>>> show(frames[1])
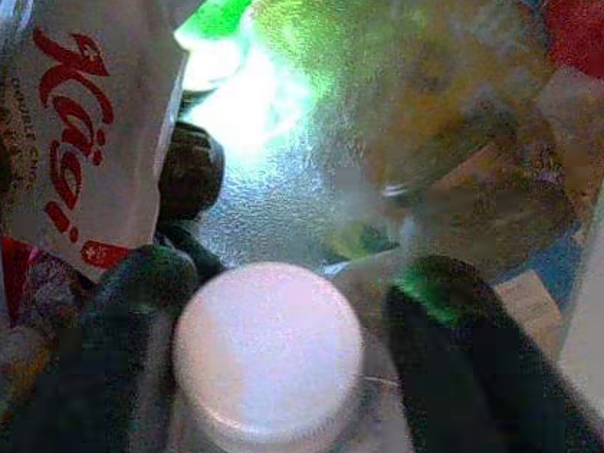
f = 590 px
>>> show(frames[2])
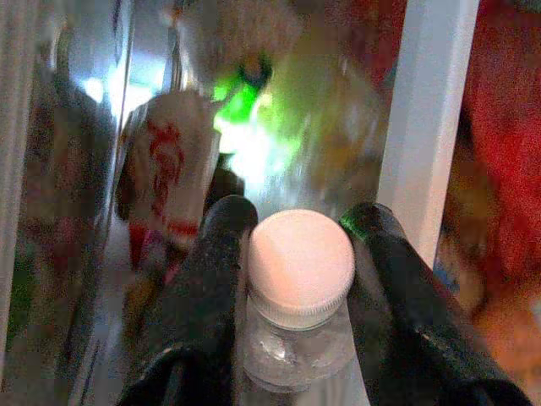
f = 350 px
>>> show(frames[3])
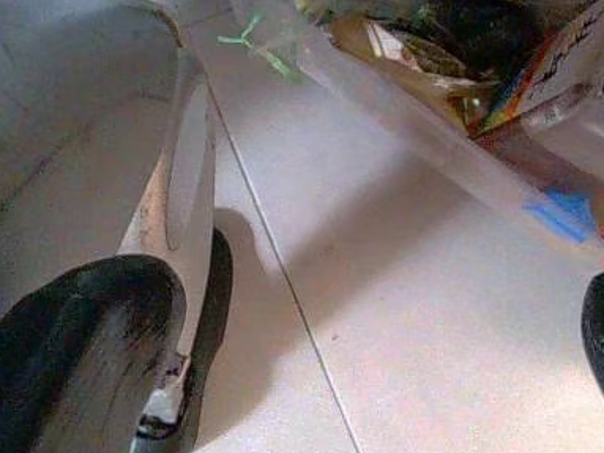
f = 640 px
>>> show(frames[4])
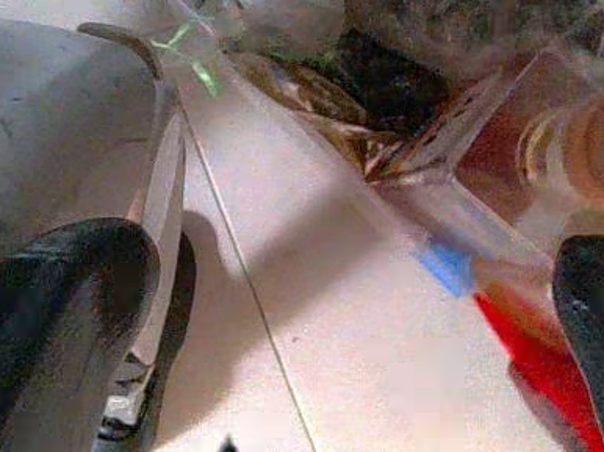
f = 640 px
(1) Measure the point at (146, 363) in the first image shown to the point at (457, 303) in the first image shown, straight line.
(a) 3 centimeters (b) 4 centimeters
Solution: (b) 4 centimeters
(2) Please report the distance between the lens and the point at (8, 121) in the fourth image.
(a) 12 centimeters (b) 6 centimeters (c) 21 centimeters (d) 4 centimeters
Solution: (a) 12 centimeters
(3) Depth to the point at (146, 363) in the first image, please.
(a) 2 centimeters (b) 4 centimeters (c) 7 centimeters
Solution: (c) 7 centimeters
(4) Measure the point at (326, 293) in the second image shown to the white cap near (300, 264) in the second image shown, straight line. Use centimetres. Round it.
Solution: 1 centimeter
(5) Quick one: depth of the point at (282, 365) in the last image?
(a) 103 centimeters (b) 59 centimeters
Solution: (b) 59 centimeters
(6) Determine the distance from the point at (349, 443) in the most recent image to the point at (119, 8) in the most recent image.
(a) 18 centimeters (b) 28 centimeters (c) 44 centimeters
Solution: (c) 44 centimeters
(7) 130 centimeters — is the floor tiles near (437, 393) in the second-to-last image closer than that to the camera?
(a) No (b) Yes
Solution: (b) Yes
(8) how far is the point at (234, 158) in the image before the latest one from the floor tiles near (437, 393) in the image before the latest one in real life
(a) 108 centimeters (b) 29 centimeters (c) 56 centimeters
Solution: (b) 29 centimeters
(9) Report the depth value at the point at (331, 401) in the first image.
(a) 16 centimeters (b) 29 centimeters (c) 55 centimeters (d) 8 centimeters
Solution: (d) 8 centimeters
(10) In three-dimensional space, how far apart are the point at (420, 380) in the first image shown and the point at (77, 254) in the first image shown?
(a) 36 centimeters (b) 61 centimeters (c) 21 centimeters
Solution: (c) 21 centimeters
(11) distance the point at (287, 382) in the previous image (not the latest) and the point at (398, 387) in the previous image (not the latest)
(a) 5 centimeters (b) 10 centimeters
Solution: (b) 10 centimeters
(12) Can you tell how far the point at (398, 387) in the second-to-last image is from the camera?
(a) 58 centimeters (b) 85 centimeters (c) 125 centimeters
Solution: (a) 58 centimeters
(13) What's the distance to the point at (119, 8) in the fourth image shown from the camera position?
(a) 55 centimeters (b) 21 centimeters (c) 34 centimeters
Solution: (a) 55 centimeters
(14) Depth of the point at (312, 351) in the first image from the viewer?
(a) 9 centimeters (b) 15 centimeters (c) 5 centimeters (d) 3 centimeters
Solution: (a) 9 centimeters
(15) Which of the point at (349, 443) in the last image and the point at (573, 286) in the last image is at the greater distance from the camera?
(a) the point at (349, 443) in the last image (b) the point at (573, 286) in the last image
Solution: (a) the point at (349, 443) in the last image
